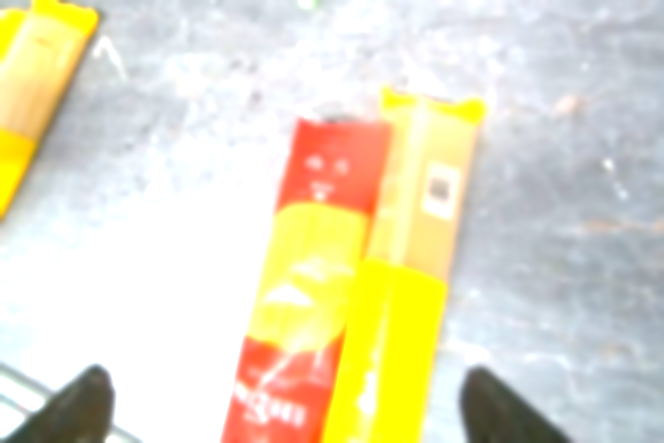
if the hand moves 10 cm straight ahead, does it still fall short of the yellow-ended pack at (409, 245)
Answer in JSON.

{"result": true}

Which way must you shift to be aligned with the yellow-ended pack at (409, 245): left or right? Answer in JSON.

{"result": "right"}

